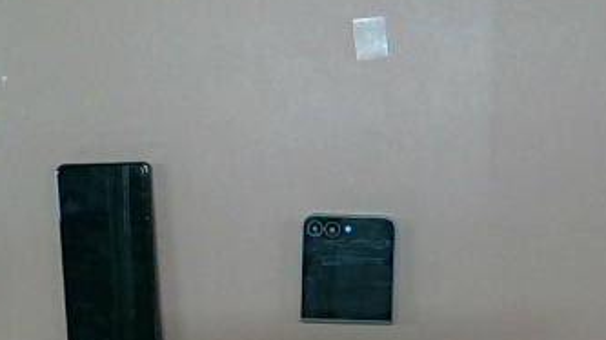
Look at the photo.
Q: Tallying items from right to left across the image, does the slab phone near x=111, y=264 get tallied before the flip phone near x=348, y=268?
A: No
Q: If my eyes are on the slab phone near x=111, y=264 and I'm where the camera is, should I glance right or left to spot the flip phone near x=348, y=268?
A: Right
